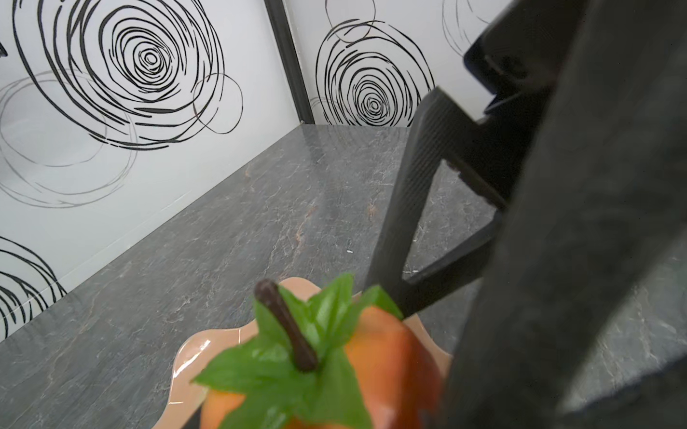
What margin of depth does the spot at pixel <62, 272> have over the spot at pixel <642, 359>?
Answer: 0.280 m.
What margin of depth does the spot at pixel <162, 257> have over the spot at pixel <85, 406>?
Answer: 0.181 m.
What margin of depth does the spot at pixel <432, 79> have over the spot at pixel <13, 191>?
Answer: 0.172 m.
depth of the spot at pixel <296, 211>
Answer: 0.515 m.
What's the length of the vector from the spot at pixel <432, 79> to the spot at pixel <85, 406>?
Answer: 0.694 m.
